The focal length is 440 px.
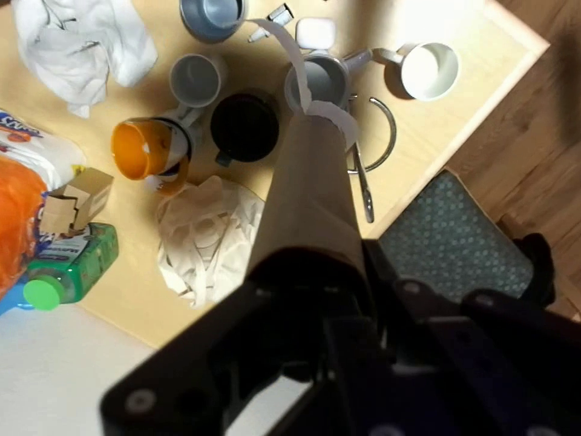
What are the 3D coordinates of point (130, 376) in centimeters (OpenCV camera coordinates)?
(-3.3, 3.3, 9.0)

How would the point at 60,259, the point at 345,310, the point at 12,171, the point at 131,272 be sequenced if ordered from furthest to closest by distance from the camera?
the point at 131,272, the point at 60,259, the point at 12,171, the point at 345,310

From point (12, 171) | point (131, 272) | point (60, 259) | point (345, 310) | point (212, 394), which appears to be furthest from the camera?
point (131, 272)

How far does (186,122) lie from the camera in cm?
68.2

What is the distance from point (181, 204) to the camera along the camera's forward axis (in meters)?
0.77

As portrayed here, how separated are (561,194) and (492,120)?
370mm

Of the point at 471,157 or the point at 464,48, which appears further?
the point at 471,157

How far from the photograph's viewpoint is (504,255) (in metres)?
1.14

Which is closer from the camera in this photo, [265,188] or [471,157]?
[265,188]

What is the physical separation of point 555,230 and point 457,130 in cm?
112.0

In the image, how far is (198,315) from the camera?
911 mm

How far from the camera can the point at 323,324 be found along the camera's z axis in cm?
10.6

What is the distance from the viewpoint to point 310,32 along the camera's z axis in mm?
645

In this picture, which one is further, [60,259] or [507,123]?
[507,123]

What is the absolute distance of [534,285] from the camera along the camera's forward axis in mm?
1177

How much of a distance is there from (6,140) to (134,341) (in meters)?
0.48

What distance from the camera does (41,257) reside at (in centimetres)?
71.3

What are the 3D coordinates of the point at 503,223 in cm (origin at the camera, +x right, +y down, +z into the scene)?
(73.5, 2.0, 157.0)

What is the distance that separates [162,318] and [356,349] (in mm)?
894

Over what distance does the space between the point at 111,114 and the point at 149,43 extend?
5.55 inches

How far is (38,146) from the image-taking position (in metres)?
0.70

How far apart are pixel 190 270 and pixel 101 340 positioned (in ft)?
1.10

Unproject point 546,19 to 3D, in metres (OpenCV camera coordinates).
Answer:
(0.741, -0.578, 1.324)
